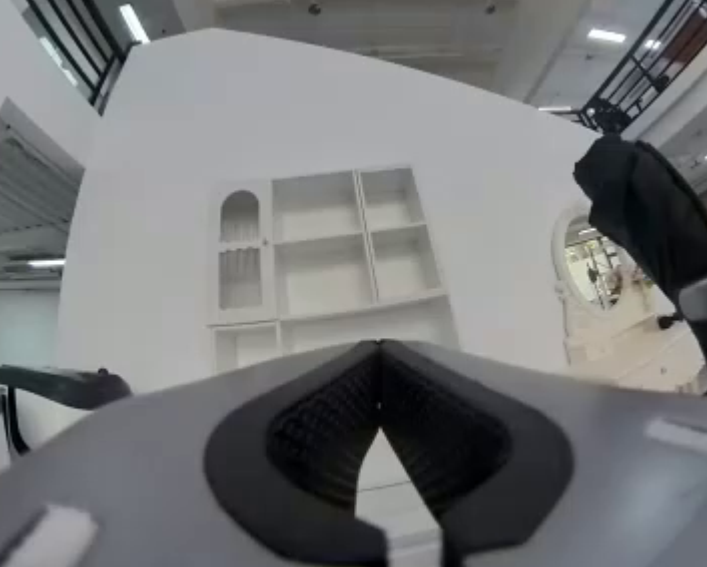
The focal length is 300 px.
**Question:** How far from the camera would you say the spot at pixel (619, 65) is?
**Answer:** About 9.2 feet from the camera.

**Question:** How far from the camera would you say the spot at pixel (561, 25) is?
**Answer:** About 10.4 feet from the camera.

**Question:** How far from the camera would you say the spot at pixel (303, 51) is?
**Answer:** About 6.0 feet from the camera.

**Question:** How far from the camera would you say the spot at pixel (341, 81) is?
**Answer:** About 5.7 feet from the camera.

